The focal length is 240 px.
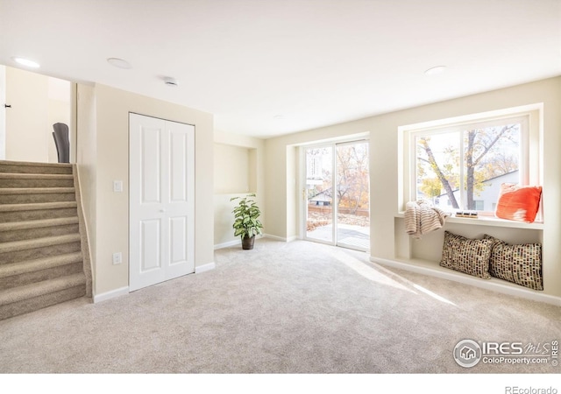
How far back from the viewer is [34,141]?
488 cm

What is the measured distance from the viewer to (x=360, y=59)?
83.0 inches

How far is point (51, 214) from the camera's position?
2.97 m

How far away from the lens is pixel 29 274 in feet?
8.35

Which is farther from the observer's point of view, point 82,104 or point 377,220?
point 377,220

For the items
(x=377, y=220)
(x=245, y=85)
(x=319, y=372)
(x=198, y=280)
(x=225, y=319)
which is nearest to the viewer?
(x=319, y=372)

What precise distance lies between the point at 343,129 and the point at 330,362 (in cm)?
359

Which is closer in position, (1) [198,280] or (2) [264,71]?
(2) [264,71]

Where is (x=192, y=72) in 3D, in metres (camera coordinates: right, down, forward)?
(-0.86, -1.22, 2.35)

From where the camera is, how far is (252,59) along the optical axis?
2092mm

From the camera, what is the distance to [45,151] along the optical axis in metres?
5.01

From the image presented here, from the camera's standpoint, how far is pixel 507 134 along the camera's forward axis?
303 cm

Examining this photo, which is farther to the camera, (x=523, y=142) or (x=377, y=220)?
(x=377, y=220)

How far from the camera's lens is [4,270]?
240 cm

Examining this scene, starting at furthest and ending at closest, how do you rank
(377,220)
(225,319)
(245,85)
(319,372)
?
(377,220), (245,85), (225,319), (319,372)

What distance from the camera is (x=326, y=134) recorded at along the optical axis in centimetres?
454

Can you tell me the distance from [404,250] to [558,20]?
2.93 metres

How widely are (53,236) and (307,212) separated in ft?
13.8

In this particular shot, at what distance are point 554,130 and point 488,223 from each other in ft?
3.71

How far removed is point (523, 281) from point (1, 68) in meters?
8.38

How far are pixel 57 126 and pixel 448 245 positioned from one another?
6.66 metres

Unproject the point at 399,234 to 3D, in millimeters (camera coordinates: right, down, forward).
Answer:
(1867, 585, 3785)

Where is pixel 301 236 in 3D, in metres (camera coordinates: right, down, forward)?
(0.49, 0.91, 5.51)
